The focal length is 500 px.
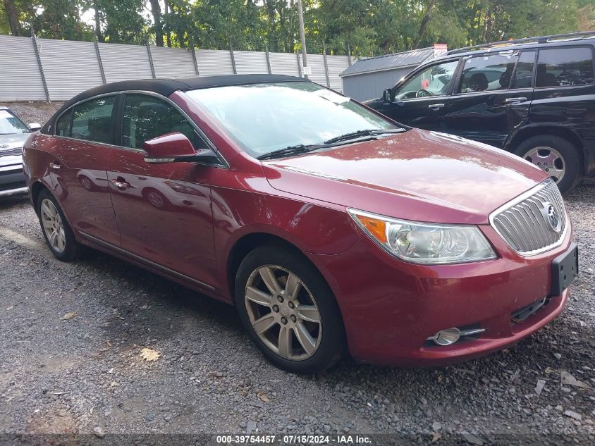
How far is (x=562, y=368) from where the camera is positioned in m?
2.60

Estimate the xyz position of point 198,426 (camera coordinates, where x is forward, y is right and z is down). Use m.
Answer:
(2.40, -0.48, 0.98)

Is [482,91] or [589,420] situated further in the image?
[482,91]

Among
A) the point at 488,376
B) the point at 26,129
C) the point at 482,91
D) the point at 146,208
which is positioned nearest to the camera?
the point at 488,376

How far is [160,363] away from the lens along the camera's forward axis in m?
2.99

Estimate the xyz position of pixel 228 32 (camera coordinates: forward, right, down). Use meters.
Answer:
(27.42, -3.82, -10.48)

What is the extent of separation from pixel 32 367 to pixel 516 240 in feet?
9.35

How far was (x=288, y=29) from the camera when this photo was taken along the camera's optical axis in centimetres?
3562

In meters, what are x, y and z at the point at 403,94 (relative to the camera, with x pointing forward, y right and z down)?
(7.23, 1.54, -1.86)

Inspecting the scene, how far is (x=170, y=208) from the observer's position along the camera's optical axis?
10.4 feet

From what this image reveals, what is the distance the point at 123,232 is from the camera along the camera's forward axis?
375 centimetres

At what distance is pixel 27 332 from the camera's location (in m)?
3.52

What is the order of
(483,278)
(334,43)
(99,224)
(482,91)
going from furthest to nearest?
(334,43), (482,91), (99,224), (483,278)

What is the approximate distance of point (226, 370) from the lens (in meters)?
2.86

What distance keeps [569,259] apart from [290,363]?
1.54m

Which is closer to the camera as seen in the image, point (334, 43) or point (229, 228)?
point (229, 228)

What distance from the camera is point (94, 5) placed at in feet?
84.5

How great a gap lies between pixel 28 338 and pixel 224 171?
6.19 ft

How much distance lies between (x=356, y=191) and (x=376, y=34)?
3581 cm

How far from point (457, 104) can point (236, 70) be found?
23051 mm

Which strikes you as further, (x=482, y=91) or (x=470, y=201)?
(x=482, y=91)

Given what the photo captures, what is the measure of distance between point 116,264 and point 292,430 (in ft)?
9.94

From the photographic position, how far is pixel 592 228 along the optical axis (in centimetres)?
462
